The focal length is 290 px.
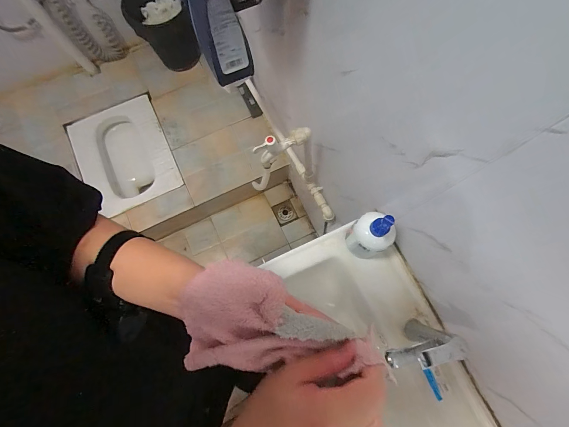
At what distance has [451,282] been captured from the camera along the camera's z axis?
1.600 feet

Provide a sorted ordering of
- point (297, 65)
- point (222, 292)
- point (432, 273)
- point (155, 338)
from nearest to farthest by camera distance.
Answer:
point (222, 292)
point (155, 338)
point (432, 273)
point (297, 65)

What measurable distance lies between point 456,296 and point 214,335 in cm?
42.5

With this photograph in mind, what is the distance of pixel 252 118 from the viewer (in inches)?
54.04

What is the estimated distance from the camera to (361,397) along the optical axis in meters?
0.216

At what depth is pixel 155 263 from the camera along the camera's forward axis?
300mm

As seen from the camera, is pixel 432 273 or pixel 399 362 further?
pixel 432 273

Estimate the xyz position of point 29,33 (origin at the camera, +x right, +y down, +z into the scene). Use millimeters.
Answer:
(-1045, -739, 1189)

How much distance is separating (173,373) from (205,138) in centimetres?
114.8

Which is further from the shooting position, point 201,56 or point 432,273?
point 201,56

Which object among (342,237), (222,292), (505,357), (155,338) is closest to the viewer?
(222,292)

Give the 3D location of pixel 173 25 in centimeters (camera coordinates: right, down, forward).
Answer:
(-47.5, -80.7, 124.7)

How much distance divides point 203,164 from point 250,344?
46.59 inches

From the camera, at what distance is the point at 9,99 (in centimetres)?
131.1

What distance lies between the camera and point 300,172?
1.017 meters

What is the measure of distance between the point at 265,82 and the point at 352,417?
1127 mm

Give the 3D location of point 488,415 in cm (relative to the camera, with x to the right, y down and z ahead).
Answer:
(37.9, 37.6, 53.9)

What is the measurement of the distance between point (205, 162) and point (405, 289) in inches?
40.81

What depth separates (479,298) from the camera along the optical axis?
1.437ft

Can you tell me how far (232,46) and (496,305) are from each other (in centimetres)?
66.4

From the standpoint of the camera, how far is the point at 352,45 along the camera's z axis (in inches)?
23.56

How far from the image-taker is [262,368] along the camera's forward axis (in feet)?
0.857

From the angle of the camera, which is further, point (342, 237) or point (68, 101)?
point (68, 101)
